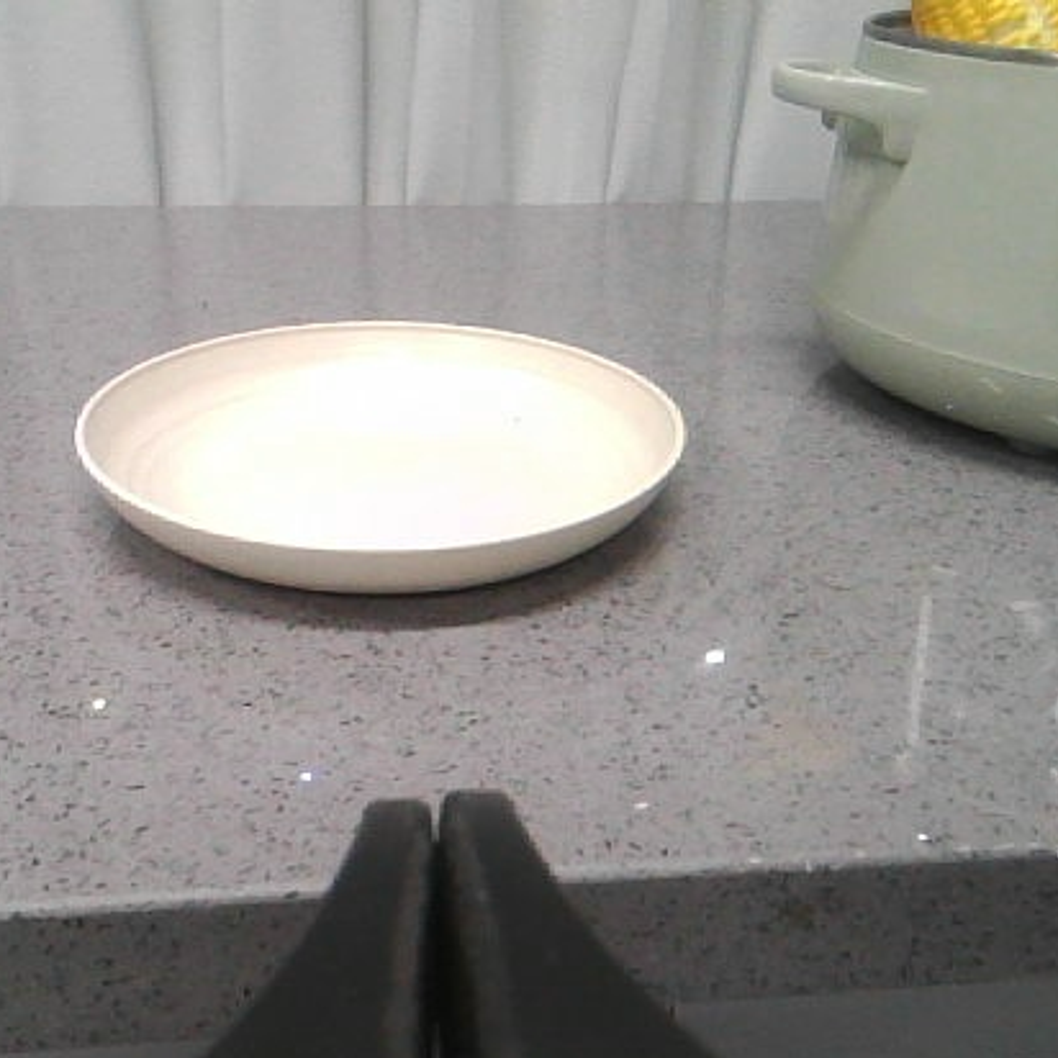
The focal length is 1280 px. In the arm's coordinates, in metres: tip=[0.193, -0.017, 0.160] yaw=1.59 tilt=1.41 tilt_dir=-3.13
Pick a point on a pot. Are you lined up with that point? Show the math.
Pot: at (1051, 270)
Where the gripper would land, going straight down: below the picture
Error right in the picture: about 0.203 m
Error up in the picture: about 0.305 m
Picture right, in the arm's axes = (cos(yaw), sin(yaw)) = (cos(1.59), sin(1.59)) = (-0.019, 1.000)
Picture up, in the arm's axes = (-sin(yaw), cos(yaw)) = (-1.000, -0.019)
Move = error right * picture right + error up * picture up = 0.203 * (-0.019, 1.000) + 0.305 * (-1.000, -0.019) = (-0.309, 0.197) m
Target = tip + move = (0.193, -0.017) + (-0.309, 0.197) = (-0.116, 0.180) m
Length of the move = sqrt((-0.309)^2 + 0.197^2) = 0.366 m
Lined up (within 0.02 m)? 0.366 >= 0.02, so no
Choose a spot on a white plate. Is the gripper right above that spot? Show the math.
White plate: at (347, 455)
Where the gripper would land, going straight down: below the picture
Error right in the picture: about -0.019 m
Error up in the picture: about 0.309 m
Picture right, in the arm's axes = (cos(yaw), sin(yaw)) = (cos(1.59), sin(1.59)) = (-0.019, 1.000)
Picture up, in the arm's axes = (-sin(yaw), cos(yaw)) = (-1.000, -0.019)
Move = error right * picture right + error up * picture up = -0.019 * (-0.019, 1.000) + 0.309 * (-1.000, -0.019) = (-0.309, -0.025) m
Target = tip + move = (0.193, -0.017) + (-0.309, -0.025) = (-0.116, -0.042) m
Length of the move = sqrt((-0.309)^2 + (-0.025)^2) = 0.310 m
Lined up (within 0.02 m)? 0.310 >= 0.02, so no
